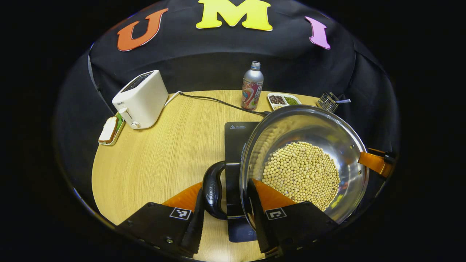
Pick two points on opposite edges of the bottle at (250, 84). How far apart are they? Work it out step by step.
Physical size ≈ 5.9 cm
Edge pixels: (242, 84), (262, 86)
Size in pixels = √((262 − 242)² + (86 − 84)²) = 20 px
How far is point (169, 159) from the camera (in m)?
0.279
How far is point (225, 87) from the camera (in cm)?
57.2
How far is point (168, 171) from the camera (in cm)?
25.7
